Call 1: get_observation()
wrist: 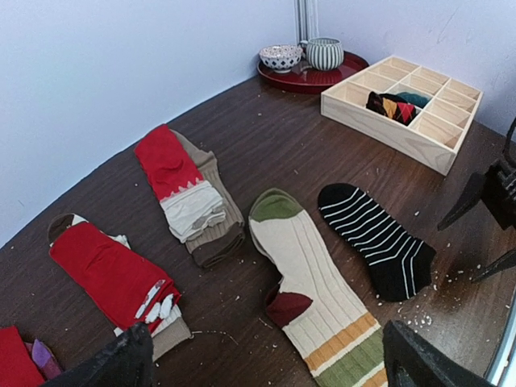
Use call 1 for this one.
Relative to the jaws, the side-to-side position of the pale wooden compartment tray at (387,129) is 7.9 inches right.
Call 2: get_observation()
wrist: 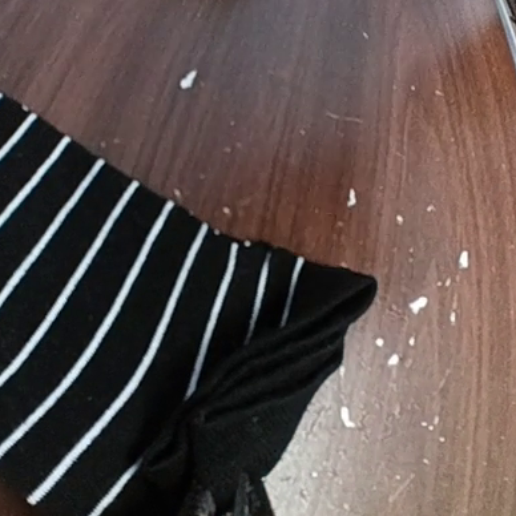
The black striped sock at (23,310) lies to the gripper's left.
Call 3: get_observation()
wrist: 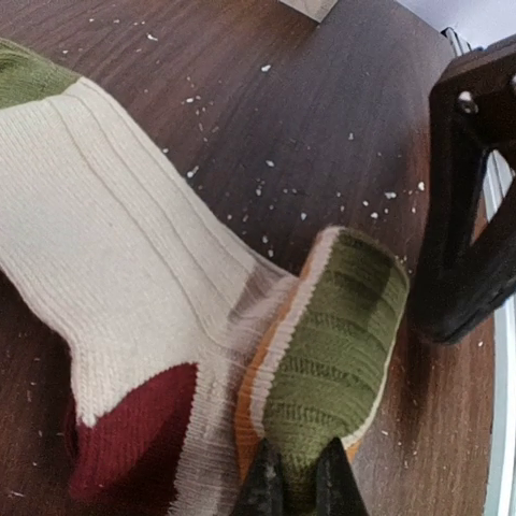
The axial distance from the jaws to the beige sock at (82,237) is 1.1 inches.
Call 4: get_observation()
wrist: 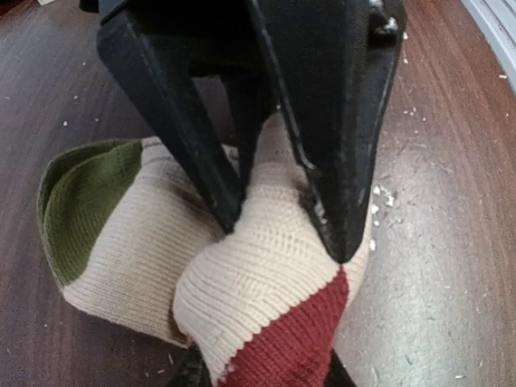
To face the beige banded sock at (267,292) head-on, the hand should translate 0.1 inches right and 1.5 inches up.
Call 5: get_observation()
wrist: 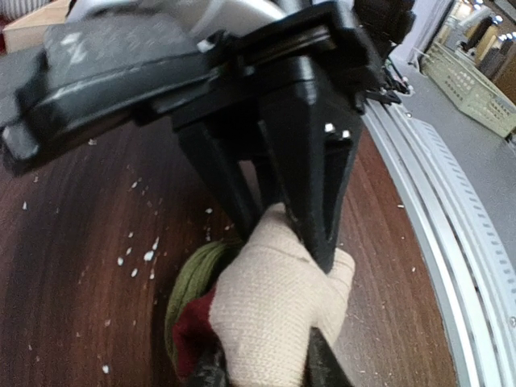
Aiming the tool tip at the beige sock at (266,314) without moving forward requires 0.0 inches left and 1.0 inches up.
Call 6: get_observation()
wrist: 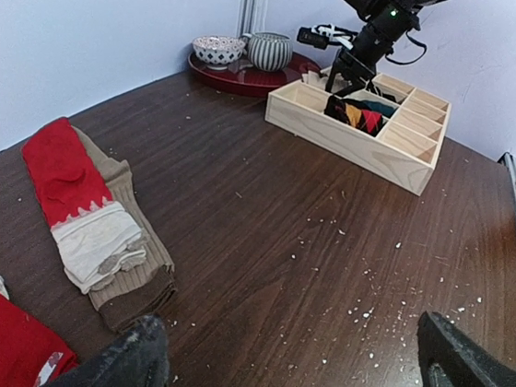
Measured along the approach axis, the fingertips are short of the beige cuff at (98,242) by 4.9 inches.
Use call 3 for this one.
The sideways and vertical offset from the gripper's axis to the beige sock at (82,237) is 2.6 inches left and 2.2 inches up.
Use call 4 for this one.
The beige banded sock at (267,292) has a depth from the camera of 2.5 inches.
